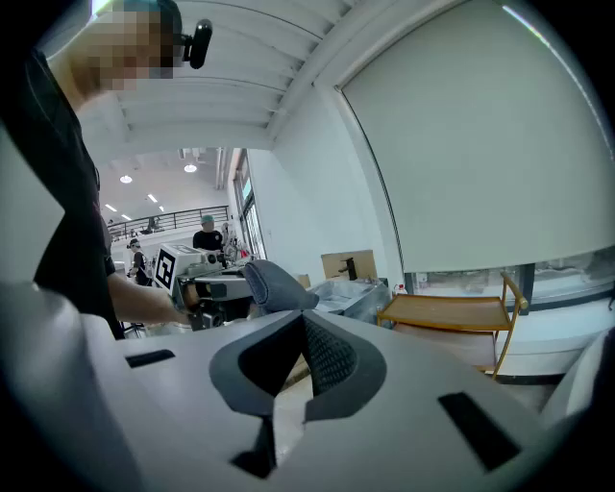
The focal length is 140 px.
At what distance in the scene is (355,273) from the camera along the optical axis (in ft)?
3.644

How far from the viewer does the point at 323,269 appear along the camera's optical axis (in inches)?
61.24

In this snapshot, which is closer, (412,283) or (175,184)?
(412,283)

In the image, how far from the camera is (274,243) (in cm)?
258.0

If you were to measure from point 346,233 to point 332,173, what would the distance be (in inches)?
21.61

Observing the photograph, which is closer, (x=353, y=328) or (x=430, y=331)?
(x=353, y=328)

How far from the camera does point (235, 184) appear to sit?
5.442 meters

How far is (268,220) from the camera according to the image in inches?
103.38

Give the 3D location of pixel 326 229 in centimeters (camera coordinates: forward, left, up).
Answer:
(141.4, -19.4, 11.4)

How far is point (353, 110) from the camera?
1.087 m

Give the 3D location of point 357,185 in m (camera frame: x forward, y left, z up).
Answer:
(1.029, -0.389, 0.416)

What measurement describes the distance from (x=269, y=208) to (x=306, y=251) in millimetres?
1208

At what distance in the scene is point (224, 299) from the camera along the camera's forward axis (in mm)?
190

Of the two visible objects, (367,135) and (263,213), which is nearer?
(367,135)

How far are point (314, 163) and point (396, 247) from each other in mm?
1096

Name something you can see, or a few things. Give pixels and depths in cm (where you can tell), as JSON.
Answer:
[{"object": "shelf", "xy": [452, 312]}, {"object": "cloth", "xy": [269, 283], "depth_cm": 17.9}]

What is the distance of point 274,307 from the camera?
17.4cm

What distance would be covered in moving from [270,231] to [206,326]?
99.45 inches
